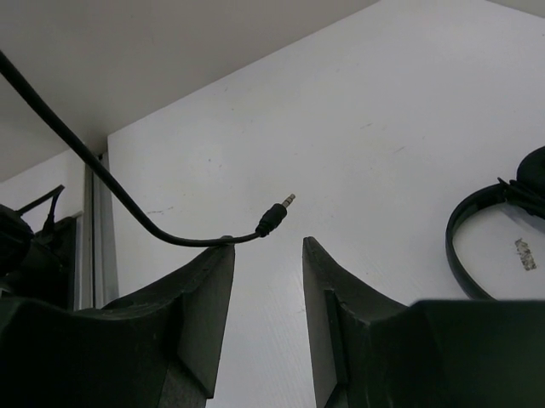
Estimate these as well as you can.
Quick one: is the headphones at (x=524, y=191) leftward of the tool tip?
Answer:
No
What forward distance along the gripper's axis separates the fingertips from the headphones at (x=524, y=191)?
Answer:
118 millimeters
